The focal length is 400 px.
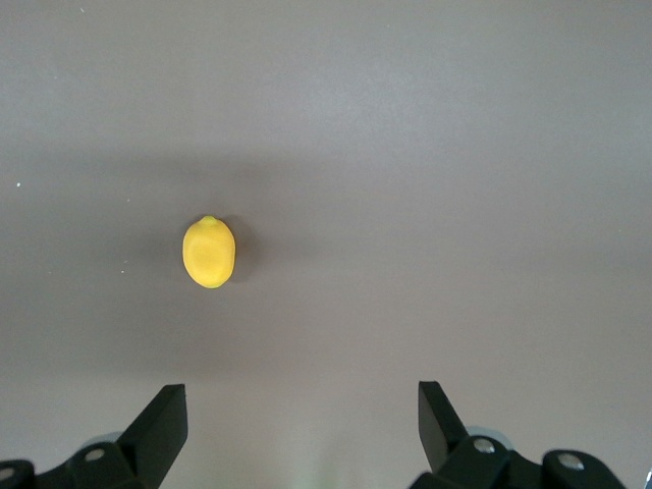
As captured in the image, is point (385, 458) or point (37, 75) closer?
point (37, 75)

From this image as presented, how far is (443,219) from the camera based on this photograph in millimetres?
521

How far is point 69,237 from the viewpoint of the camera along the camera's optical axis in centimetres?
50.4

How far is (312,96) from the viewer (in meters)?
0.47

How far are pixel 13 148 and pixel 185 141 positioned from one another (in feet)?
0.68

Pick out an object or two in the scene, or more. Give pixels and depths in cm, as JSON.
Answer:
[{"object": "lemon", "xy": [209, 251], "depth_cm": 46.3}]

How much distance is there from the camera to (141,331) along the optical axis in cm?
54.6

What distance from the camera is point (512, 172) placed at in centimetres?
50.7

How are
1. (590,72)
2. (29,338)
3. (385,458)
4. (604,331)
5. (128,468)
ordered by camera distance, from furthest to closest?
1. (385,458)
2. (604,331)
3. (29,338)
4. (590,72)
5. (128,468)

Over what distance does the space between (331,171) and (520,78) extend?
25.4 cm

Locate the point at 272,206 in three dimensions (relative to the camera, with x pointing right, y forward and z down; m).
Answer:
(-0.072, 0.505, -0.051)

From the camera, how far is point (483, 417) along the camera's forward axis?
61.5 centimetres

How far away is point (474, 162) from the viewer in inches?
19.72

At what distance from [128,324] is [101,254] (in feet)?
0.34

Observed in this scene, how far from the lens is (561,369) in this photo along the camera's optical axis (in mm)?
597

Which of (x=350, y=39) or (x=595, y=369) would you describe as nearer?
(x=350, y=39)

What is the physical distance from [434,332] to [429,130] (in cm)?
28.1

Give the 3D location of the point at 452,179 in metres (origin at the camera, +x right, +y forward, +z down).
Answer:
(0.160, 0.506, -0.085)
